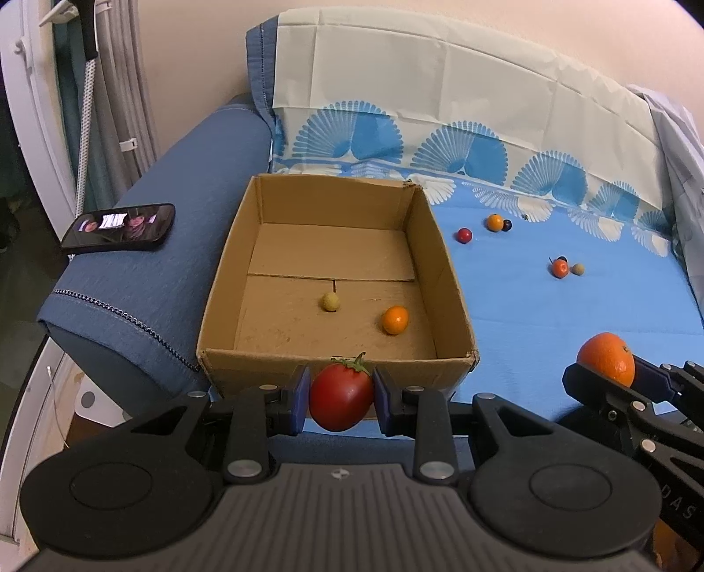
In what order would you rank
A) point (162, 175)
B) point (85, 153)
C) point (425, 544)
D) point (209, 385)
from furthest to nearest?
point (85, 153)
point (162, 175)
point (209, 385)
point (425, 544)

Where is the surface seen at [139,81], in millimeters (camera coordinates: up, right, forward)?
(678, -647, 723)

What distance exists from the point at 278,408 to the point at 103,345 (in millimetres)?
266

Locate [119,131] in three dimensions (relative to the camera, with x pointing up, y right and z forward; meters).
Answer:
(0.440, -0.603, 0.649)

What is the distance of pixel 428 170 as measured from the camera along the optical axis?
784mm

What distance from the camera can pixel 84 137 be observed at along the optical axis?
514 millimetres

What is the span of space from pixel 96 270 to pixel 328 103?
2.062ft

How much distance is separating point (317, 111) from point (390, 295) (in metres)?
0.499

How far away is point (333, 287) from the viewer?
50.0 centimetres

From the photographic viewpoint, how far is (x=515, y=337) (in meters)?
0.486

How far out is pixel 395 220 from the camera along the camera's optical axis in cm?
58.1

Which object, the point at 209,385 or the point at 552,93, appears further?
the point at 552,93

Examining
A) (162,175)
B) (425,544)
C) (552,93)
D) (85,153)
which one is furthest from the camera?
(552,93)

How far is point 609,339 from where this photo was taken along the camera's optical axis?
12.9 cm

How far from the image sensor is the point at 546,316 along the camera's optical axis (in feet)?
1.704

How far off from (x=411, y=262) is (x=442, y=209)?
0.245m

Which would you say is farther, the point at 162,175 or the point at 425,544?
the point at 162,175

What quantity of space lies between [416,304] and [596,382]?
1.197 feet

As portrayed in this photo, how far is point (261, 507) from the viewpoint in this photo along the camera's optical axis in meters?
0.048

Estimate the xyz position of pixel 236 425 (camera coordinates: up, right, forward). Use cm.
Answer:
(-3.4, -2.8, 7.7)

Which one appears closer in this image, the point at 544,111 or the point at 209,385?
the point at 209,385

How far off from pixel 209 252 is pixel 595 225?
0.996m

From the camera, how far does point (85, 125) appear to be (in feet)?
1.641
